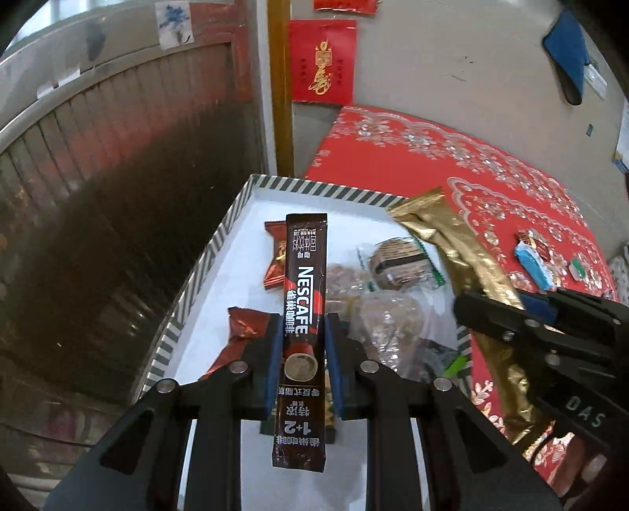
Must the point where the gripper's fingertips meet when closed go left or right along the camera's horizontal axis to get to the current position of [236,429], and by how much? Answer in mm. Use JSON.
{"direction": "left", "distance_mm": 18}

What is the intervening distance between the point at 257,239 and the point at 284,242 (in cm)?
4.9

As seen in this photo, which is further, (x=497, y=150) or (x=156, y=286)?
(x=497, y=150)

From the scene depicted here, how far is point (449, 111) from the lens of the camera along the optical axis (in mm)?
492

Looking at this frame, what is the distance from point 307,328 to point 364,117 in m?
0.539

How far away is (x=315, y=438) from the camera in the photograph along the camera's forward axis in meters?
0.085

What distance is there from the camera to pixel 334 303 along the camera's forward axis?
6.70 inches

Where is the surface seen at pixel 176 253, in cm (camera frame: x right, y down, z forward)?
(-22.9, -0.8, 40.0)

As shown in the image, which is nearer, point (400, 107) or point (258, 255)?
point (258, 255)

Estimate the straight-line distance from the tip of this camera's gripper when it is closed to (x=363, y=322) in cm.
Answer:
4.7

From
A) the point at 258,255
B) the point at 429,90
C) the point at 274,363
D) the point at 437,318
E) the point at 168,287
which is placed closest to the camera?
the point at 274,363

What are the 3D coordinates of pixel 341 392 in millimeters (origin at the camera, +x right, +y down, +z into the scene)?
(13, 44, 70)

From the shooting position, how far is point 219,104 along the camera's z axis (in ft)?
1.286

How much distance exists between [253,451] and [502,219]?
43.5 cm

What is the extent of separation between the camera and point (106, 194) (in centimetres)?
22.3

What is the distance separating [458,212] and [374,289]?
0.202m

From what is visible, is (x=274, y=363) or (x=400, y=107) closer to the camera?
(x=274, y=363)

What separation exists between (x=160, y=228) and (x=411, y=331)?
0.375m

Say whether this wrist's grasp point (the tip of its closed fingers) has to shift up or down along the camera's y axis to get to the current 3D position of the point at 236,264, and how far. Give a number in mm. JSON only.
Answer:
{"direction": "up", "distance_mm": 28}

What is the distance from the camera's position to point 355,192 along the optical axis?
24.6 centimetres

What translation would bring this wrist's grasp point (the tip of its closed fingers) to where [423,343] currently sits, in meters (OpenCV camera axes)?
(0.087, 0.026, 0.021)

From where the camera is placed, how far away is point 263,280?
198 millimetres

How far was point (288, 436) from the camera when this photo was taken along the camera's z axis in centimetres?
8.6

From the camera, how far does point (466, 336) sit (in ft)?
0.493

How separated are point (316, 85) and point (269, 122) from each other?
170 millimetres

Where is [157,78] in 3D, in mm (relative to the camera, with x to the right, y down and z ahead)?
(-205, -255, 225)

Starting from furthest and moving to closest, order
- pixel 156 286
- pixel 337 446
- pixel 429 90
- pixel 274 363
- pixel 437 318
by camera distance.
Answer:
1. pixel 429 90
2. pixel 156 286
3. pixel 437 318
4. pixel 337 446
5. pixel 274 363
